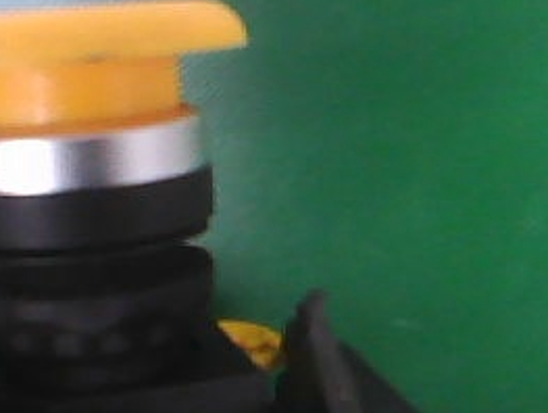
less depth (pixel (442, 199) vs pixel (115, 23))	pixel (115, 23)
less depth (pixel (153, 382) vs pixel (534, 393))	pixel (153, 382)
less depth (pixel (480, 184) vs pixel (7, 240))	pixel (7, 240)
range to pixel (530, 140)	18.1 cm
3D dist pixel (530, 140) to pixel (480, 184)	1.1 cm
